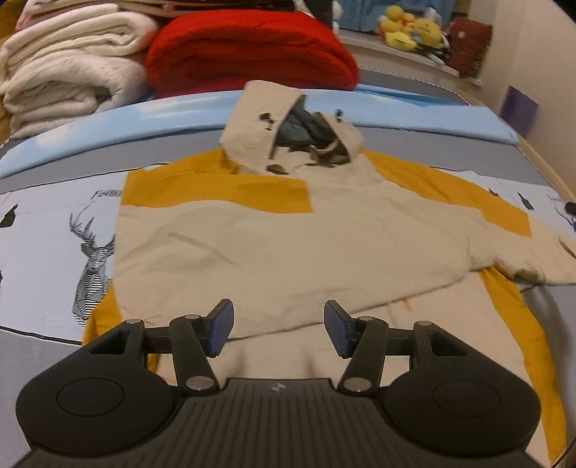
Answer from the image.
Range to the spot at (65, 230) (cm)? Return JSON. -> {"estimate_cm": 32.3}
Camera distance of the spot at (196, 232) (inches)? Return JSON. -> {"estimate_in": 12.3}
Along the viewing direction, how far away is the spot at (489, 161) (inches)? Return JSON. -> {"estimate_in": 22.9}
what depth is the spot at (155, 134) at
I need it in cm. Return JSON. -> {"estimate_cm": 50.0}
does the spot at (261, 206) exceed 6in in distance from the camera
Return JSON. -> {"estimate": true}
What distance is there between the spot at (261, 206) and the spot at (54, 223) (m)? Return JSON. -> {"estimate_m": 0.357}
